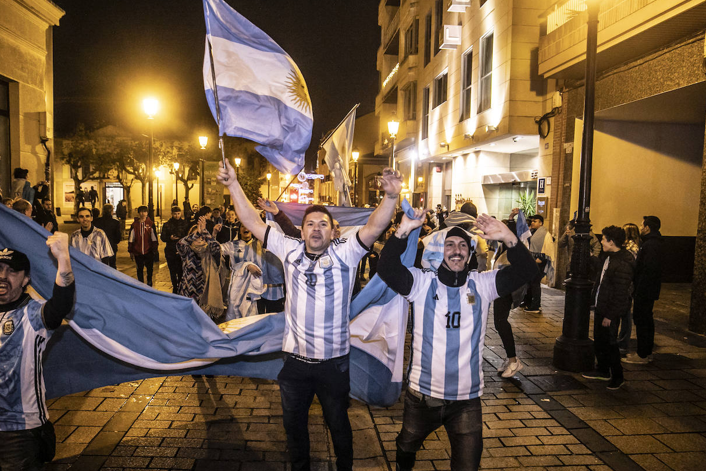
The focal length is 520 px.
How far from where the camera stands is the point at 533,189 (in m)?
18.7

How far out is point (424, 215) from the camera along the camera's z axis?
341 centimetres

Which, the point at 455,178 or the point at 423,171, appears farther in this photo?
the point at 423,171

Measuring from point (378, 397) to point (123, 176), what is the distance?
5558 cm

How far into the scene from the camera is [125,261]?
17.6 metres

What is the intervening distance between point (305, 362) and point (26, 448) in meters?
1.77

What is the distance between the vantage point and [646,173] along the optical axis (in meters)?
14.4

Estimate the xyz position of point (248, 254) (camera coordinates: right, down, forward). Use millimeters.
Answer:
(-1464, 262, 7234)

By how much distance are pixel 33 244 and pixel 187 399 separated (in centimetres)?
267

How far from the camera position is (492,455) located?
4.63m

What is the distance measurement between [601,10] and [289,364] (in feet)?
35.9

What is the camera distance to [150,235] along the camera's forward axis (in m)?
12.1

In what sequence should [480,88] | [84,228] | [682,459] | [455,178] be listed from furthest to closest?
[455,178] → [480,88] → [84,228] → [682,459]

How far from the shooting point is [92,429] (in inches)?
191

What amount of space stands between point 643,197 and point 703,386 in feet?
30.0

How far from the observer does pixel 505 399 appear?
6.03m

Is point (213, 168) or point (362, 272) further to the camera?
point (213, 168)

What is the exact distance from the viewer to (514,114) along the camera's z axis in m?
16.6

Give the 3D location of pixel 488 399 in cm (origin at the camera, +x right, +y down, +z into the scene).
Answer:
(156, 190, 602)

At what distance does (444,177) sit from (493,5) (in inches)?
408

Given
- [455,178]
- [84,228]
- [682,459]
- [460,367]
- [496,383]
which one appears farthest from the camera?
[455,178]

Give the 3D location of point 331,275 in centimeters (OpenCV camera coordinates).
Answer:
(-16, 29, 375)

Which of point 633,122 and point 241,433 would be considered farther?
point 633,122
